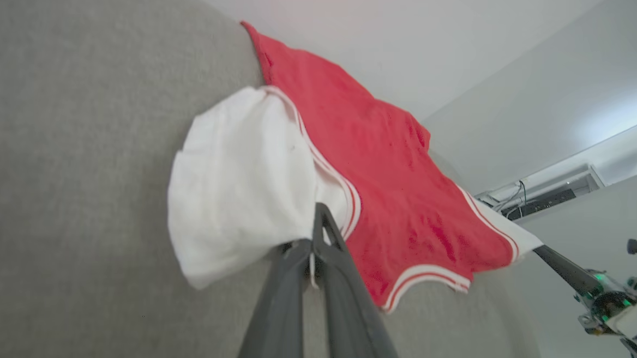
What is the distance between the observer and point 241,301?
14.2 cm

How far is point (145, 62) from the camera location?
174mm

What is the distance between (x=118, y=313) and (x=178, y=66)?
163 mm

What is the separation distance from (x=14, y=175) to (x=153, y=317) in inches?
3.36

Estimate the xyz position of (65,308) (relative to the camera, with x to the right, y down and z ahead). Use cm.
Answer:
(-9.9, 5.1, 9.9)

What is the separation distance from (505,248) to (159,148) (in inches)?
15.04

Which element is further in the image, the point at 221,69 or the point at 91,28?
the point at 221,69

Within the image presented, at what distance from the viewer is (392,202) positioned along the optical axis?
27.4cm

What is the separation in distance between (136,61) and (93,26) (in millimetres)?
35

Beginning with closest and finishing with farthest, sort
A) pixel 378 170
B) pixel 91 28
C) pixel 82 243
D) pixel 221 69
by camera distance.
1. pixel 82 243
2. pixel 91 28
3. pixel 221 69
4. pixel 378 170

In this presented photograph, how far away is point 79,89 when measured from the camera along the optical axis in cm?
13.8

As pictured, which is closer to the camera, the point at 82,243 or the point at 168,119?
the point at 82,243

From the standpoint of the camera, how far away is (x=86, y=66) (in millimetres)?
147

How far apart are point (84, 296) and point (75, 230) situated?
28mm

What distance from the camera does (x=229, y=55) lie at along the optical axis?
234 mm

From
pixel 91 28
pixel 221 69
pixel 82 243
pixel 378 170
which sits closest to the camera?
pixel 82 243

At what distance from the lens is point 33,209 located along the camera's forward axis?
104mm

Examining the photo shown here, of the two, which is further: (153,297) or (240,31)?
(240,31)

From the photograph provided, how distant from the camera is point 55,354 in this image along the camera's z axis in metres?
0.092

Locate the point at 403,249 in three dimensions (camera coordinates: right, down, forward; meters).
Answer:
(0.078, 0.065, 0.250)

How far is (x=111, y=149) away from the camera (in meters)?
0.135

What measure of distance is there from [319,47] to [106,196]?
1.414 feet

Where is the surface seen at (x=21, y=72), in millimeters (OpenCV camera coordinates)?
(-152, -55, 123)
